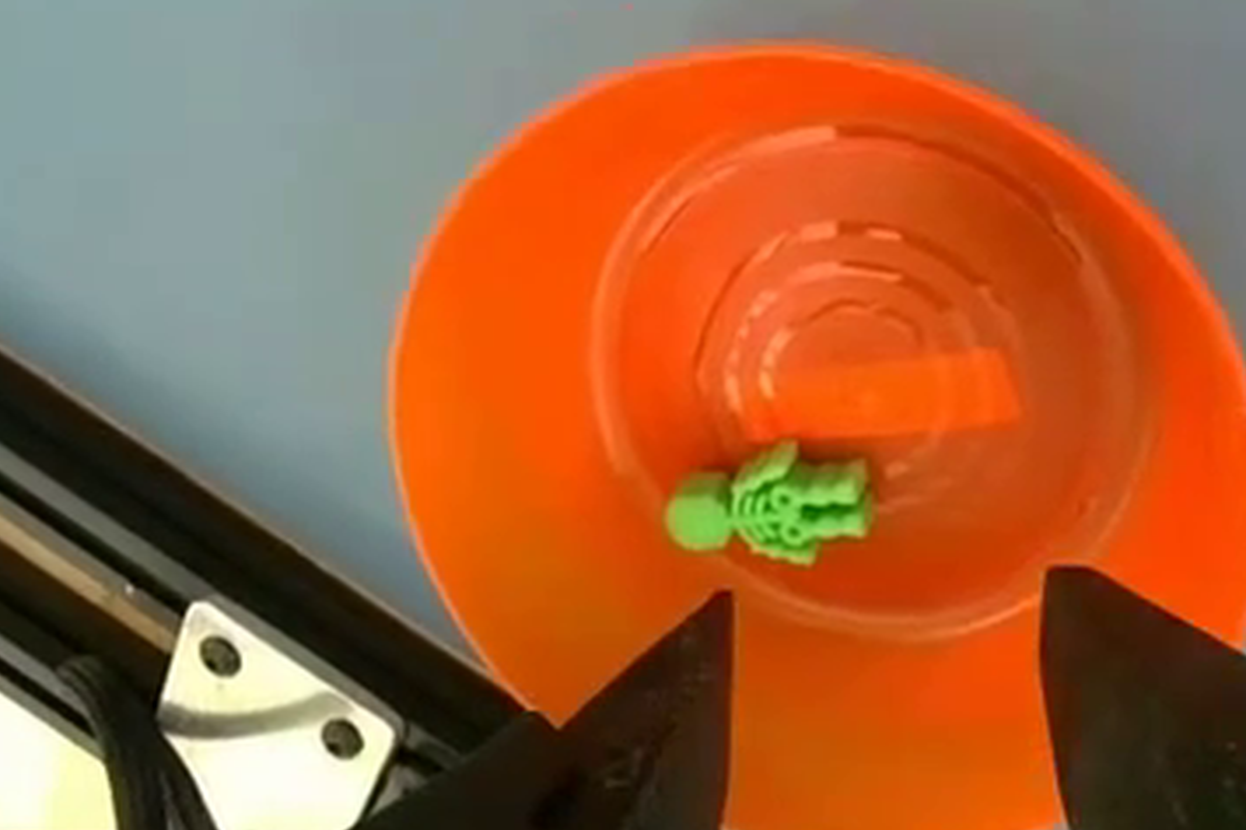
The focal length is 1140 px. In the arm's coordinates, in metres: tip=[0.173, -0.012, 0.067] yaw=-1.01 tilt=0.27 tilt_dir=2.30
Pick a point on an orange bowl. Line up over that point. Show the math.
Orange bowl: at (834, 436)
Going straight down, the gripper lands at: (953, 364)
Gap right in the picture ~ -0.020 m
Gap up in the picture ~ -0.015 m
Picture right, in the arm's axes = (cos(yaw), sin(yaw)) = (cos(-1.01), sin(-1.01)) = (0.532, -0.847)
Picture up, in the arm's axes = (-sin(yaw), cos(yaw)) = (0.847, 0.532)
Move = gap right * picture right + gap up * picture up = -0.020 * (0.532, -0.847) + (-0.015) * (0.847, 0.532) = (-0.023, 0.009) m
Target = tip + move = (0.173, -0.012) + (-0.023, 0.009) = (0.150, -0.003) m
Length of the move = sqrt((-0.023)**2 + 0.009**2) = 0.025 m
Lined up before the move (within 0.02 m)? 0.025 >= 0.02, so no
